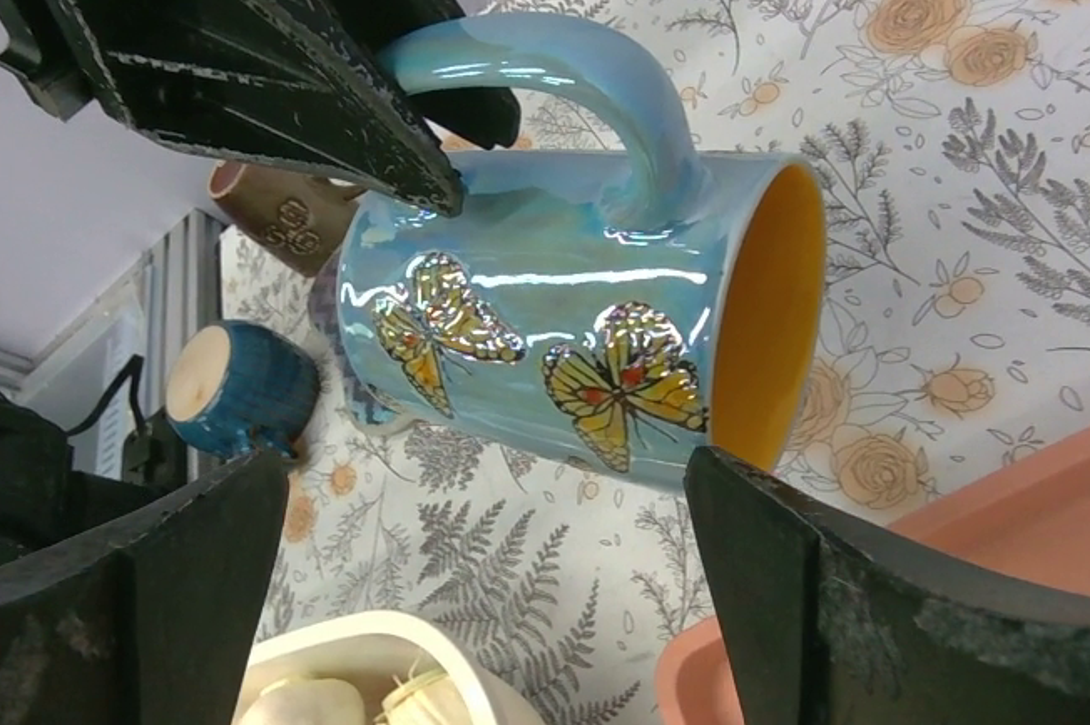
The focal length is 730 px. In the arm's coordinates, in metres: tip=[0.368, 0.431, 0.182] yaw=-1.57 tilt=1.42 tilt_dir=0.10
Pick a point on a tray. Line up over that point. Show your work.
Tray: at (1070, 522)
Spot straight below the gripper: (738, 602)
Offset right in the picture ~ 0.105 m
Offset up in the picture ~ 0.006 m
Picture right, in the arm's axes = (cos(yaw), sin(yaw)) = (cos(-1.57), sin(-1.57)) = (0.001, -1.000)
Picture up, in the arm's axes = (-sin(yaw), cos(yaw)) = (1.000, 0.001)
Move = offset right * picture right + offset up * picture up = 0.105 * (0.001, -1.000) + 0.006 * (1.000, 0.001) = (0.006, -0.105) m
Goal = tip + move = (0.368, 0.431) + (0.006, -0.105) = (0.374, 0.326) m
Distance to move = sqrt(0.006**2 + (-0.105)**2) = 0.105 m
Lined up before the move (within 0.02 m)? 0.105 >= 0.02, so no
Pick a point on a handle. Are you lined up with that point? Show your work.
Handle: at (554, 54)
Spot straight below the gripper: (738, 602)
Offset right in the picture ~ 0.041 m, after correcting for the viewing angle (in raw pixels, the point is left of the landing spot)
Offset up in the picture ~ 0.056 m
Picture right, in the arm's axes = (cos(yaw), sin(yaw)) = (cos(-1.57), sin(-1.57)) = (0.001, -1.000)
Picture up, in the arm's axes = (-sin(yaw), cos(yaw)) = (1.000, 0.001)
Move = offset right * picture right + offset up * picture up = 0.041 * (0.001, -1.000) + 0.056 * (1.000, 0.001) = (0.056, -0.041) m
Goal = tip + move = (0.368, 0.431) + (0.056, -0.041) = (0.424, 0.390) m
Distance to move = sqrt(0.056**2 + (-0.041)**2) = 0.069 m
Lined up (within 0.02 m)? 0.069 >= 0.02, so no
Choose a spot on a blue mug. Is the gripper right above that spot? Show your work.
Blue mug: at (244, 380)
Spot straight below the gripper: (738, 602)
Offset right in the picture ~ -0.245 m
Offset up in the picture ~ 0.145 m
Picture right, in the arm's axes = (cos(yaw), sin(yaw)) = (cos(-1.57), sin(-1.57)) = (0.001, -1.000)
Picture up, in the arm's axes = (-sin(yaw), cos(yaw)) = (1.000, 0.001)
Move = offset right * picture right + offset up * picture up = -0.245 * (0.001, -1.000) + 0.145 * (1.000, 0.001) = (0.145, 0.245) m
Goal = tip + move = (0.368, 0.431) + (0.145, 0.245) = (0.513, 0.676) m
Distance to move = sqrt(0.145**2 + 0.245**2) = 0.285 m
Lined up (within 0.02 m)? 0.285 >= 0.02, so no
